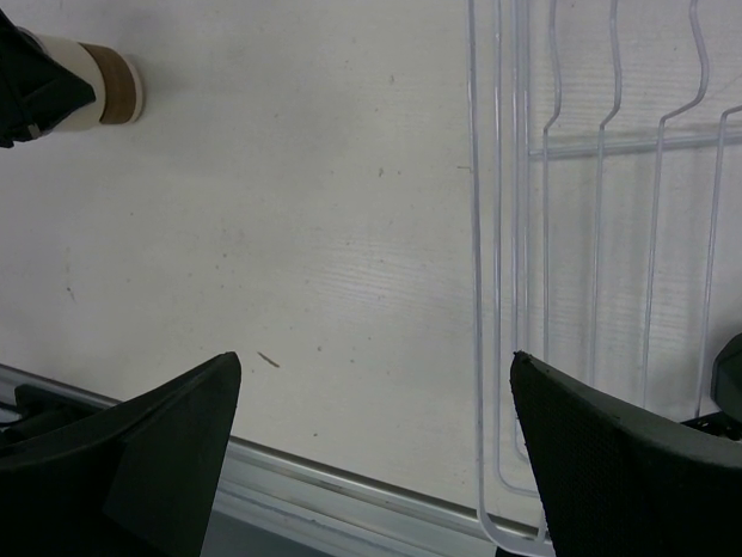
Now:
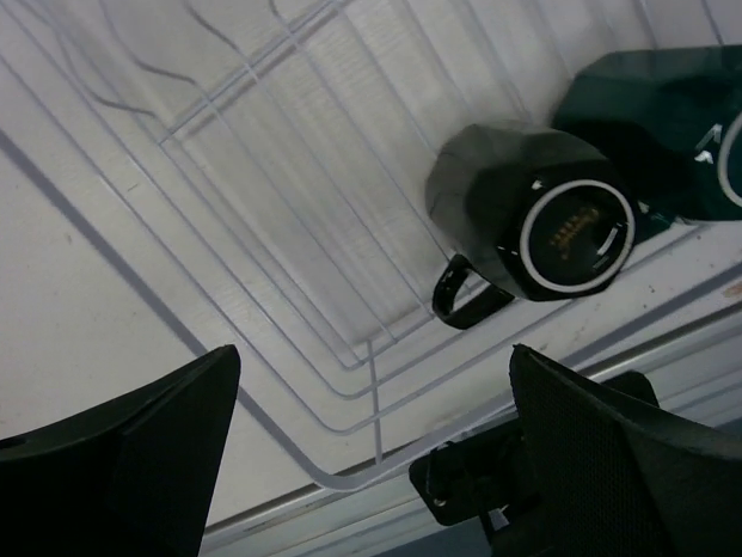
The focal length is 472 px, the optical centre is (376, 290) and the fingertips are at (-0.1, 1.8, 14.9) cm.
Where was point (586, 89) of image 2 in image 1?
out of view
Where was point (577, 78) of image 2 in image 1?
out of view
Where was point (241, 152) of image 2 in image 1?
[581, 199]
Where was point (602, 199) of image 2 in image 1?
out of view
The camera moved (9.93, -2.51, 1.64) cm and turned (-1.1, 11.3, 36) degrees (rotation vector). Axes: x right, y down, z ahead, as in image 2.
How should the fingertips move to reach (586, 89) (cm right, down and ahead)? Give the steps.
Same point in image 1: out of view, so can't triangulate
Depth by eye ≈ 25.4 cm
Right of the camera ≈ 11.4 cm
Down from the camera ≈ -11.0 cm
From the fingertips = (right, down, depth) − fingertips = (11.4, -11.0, 25.4) − (-0.1, 1.8, 14.9) = (11.5, -12.8, 10.5) cm
Would the fingertips close on that exact spot? no
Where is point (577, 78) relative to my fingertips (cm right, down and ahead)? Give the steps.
Same point in image 1: out of view, so can't triangulate
Depth by eye ≈ 26.9 cm
Right of the camera ≈ 11.6 cm
Down from the camera ≈ -12.3 cm
From the fingertips = (right, down, depth) − fingertips = (11.6, -12.3, 26.9) − (-0.1, 1.8, 14.9) = (11.7, -14.1, 12.0) cm
Would the fingertips close on that exact spot? no
